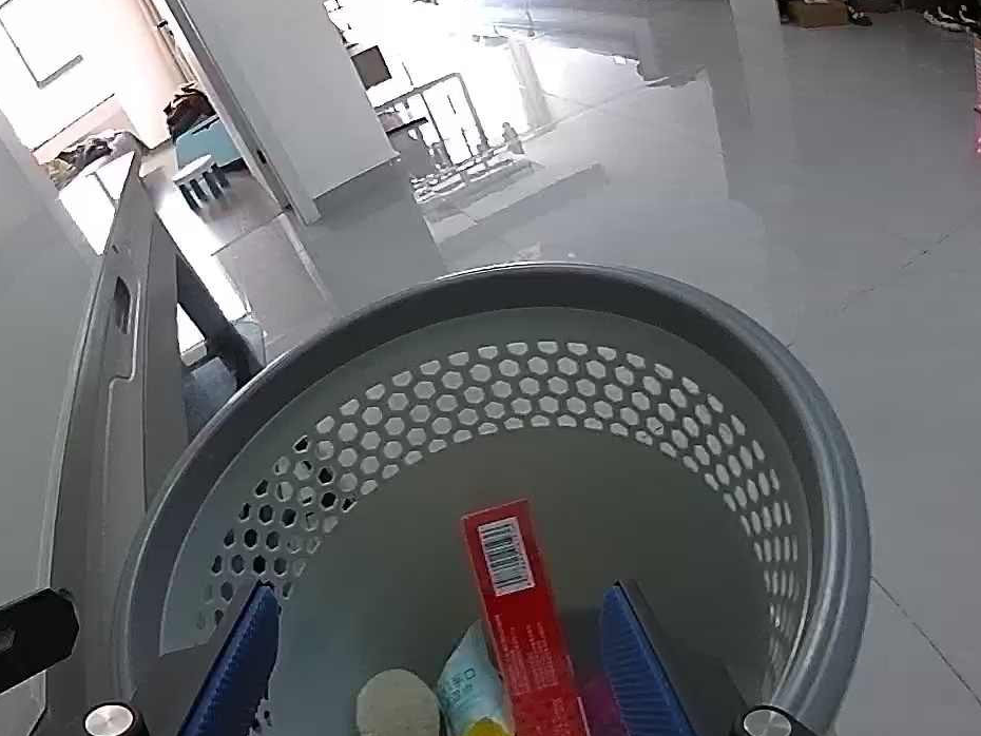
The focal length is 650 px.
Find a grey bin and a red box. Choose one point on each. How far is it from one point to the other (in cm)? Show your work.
Grey bin: pixel (803, 402), depth ≈ 17.4 cm
Red box: pixel (540, 676), depth ≈ 30.7 cm
Offset in the image plane ≈ 14.1 cm
Depth offset = 30.7 - 17.4 = 13.3 cm
Distance = sqrt(offset in the image plane^2 + depth offset^2) = sqrt(14.1^2 + 13.3^2) = 19.4 cm
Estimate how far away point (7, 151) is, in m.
1.732
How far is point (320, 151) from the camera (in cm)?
222.5
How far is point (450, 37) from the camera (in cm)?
396.8
